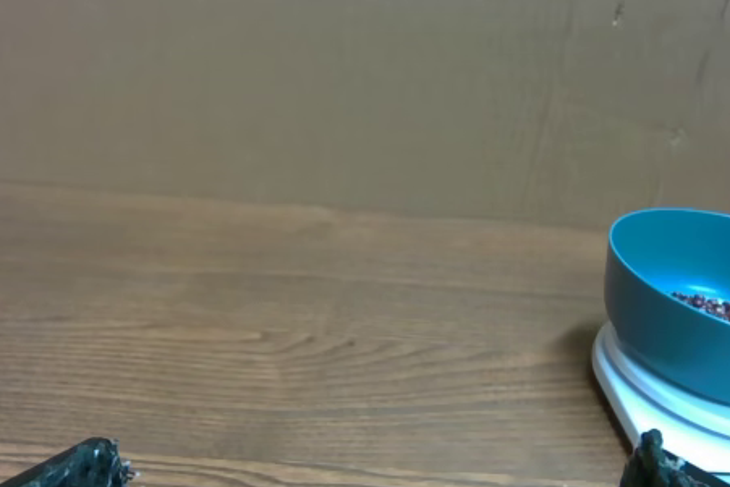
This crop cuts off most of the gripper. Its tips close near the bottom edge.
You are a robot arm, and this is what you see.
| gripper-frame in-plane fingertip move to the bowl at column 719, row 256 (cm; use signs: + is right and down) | [+26, +8] |
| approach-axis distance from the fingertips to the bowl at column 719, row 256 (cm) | 29 |
